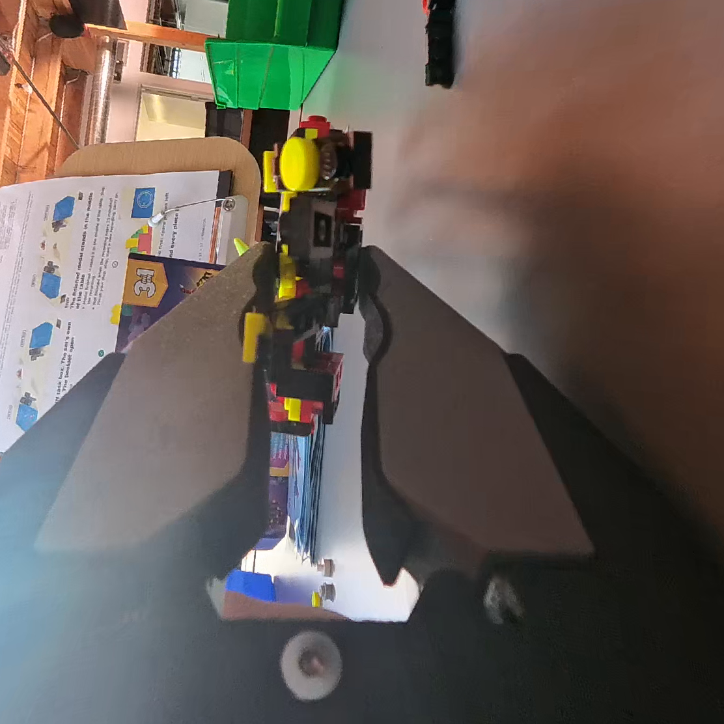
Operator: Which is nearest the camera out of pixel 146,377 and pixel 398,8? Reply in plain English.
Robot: Of pixel 398,8 and pixel 146,377, the one nearer the lens is pixel 146,377.
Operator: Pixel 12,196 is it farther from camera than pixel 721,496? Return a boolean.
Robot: True
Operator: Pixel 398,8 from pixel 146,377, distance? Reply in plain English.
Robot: The vector from pixel 398,8 to pixel 146,377 has a length of 228 mm.
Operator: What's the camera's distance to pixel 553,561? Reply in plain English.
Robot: The scene depth at pixel 553,561 is 68 mm.
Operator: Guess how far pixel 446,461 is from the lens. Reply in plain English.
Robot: Along the camera's viewing axis, pixel 446,461 is 78 mm out.
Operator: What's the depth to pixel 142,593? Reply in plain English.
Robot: In this image, the depth of pixel 142,593 is roughly 64 mm.
